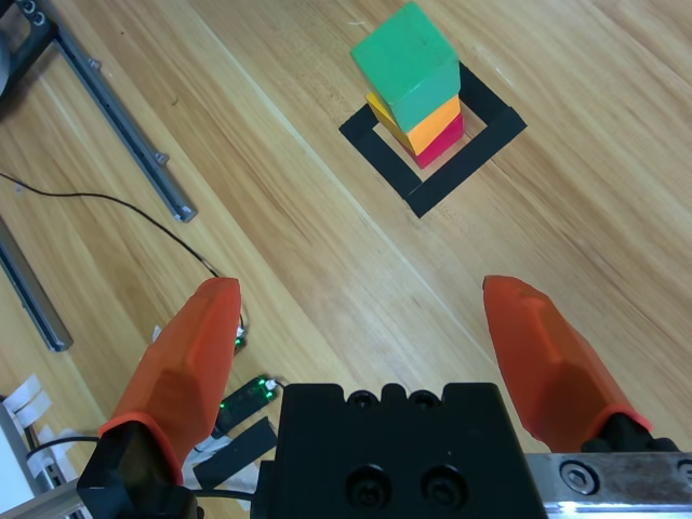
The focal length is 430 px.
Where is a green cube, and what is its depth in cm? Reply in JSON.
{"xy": [407, 60], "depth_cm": 21.7}
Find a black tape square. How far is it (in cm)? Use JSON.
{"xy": [503, 121], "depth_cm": 31.2}
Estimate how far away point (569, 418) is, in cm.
9.7
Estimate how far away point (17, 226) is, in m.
0.448
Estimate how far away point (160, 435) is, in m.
0.084
